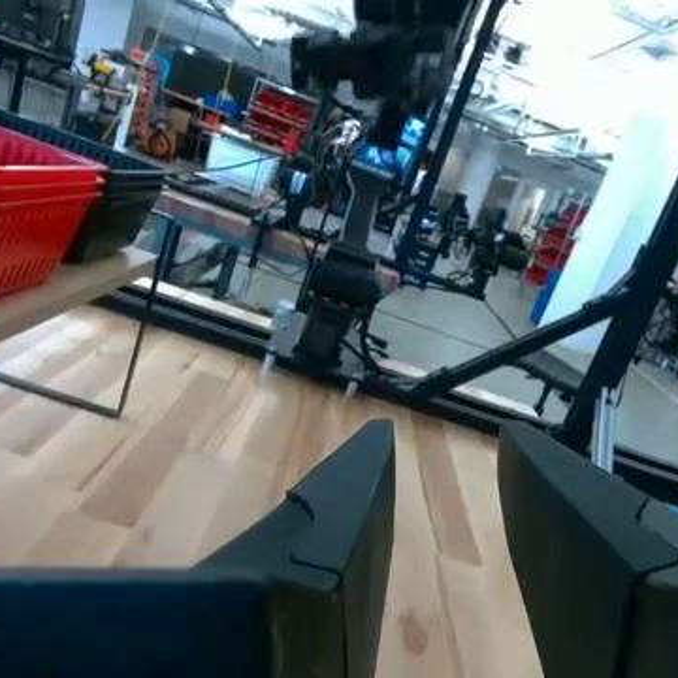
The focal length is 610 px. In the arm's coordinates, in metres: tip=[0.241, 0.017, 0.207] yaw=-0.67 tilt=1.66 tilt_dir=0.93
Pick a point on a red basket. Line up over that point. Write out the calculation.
Red basket: at (14, 187)
Spot straight below the gripper: below the image
Offset right in the image ≈ -0.180 m
Offset up in the image ≈ 0.164 m
Image right, in the arm's axes = (cos(yaw), sin(yaw)) = (cos(-0.67), sin(-0.67)) = (0.784, -0.621)
Image up, in the arm's axes = (-sin(yaw), cos(yaw)) = (0.621, 0.784)
Move = offset right * image right + offset up * image up = -0.180 * (0.784, -0.621) + 0.164 * (0.621, 0.784) = (-0.039, 0.240) m
Goal = tip + move = (0.241, 0.017) + (-0.039, 0.240) = (0.202, 0.257) m
Length of the move = sqrt((-0.039)^2 + 0.240^2) = 0.243 m
Already lined up (within 0.02 m)? 0.243 >= 0.02, so no
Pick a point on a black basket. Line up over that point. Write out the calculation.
Black basket: at (136, 177)
Spot straight below the gripper: below the image
Offset right in the image ≈ -0.194 m
Offset up in the image ≈ 0.320 m
Image right, in the arm's axes = (cos(yaw), sin(yaw)) = (cos(-0.67), sin(-0.67)) = (0.784, -0.621)
Image up, in the arm's axes = (-sin(yaw), cos(yaw)) = (0.621, 0.784)
Move = offset right * image right + offset up * image up = -0.194 * (0.784, -0.621) + 0.320 * (0.621, 0.784) = (0.047, 0.371) m
Goal = tip + move = (0.241, 0.017) + (0.047, 0.371) = (0.288, 0.388) m
Length of the move = sqrt(0.047^2 + 0.371^2) = 0.374 m
Already lined up (within 0.02 m)? 0.374 >= 0.02, so no
